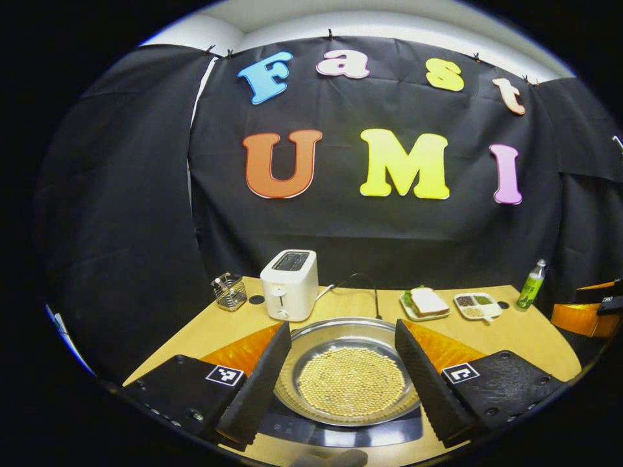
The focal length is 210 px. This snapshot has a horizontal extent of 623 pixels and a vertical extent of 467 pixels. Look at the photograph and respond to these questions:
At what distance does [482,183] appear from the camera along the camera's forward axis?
577mm

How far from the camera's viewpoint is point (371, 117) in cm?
64.2

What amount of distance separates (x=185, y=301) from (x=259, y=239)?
46.5cm

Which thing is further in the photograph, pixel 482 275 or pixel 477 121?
pixel 482 275

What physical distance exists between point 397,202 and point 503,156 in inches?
21.37

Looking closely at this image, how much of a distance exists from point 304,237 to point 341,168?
1.045ft

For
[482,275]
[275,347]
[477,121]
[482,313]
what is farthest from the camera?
[482,275]

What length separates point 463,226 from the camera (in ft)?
2.092

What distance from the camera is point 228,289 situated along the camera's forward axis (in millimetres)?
537

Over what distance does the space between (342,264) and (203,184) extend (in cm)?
68.8

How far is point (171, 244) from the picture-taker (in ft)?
2.232

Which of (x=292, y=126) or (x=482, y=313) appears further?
(x=292, y=126)

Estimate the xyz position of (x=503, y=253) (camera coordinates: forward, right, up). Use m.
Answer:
(0.602, 0.818, -0.099)

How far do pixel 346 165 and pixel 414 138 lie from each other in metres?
0.287

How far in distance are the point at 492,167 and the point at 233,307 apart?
1085 mm

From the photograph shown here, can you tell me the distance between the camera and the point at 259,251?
0.813 meters

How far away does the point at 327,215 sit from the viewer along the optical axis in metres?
0.749

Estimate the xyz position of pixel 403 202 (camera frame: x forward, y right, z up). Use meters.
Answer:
(0.684, 0.326, 0.131)

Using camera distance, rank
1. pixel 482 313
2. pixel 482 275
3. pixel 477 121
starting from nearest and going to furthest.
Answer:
pixel 482 313 → pixel 477 121 → pixel 482 275

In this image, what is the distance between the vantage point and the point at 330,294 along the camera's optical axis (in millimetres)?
674

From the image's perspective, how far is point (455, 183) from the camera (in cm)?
62.4

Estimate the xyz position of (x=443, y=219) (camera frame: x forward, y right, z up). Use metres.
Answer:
(0.657, 0.486, 0.062)

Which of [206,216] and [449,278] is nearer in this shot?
[449,278]
